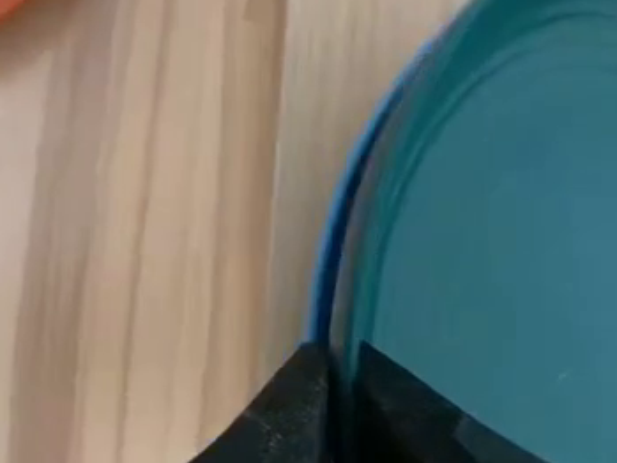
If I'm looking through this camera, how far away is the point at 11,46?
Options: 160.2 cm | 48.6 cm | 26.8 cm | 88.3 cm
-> 26.8 cm
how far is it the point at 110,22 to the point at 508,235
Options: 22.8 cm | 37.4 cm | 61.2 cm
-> 22.8 cm
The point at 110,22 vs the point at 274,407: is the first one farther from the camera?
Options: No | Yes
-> Yes
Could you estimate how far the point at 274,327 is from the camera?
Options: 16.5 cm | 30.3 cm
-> 30.3 cm
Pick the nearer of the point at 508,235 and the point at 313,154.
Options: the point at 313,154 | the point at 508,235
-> the point at 508,235
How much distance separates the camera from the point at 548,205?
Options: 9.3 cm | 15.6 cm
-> 15.6 cm
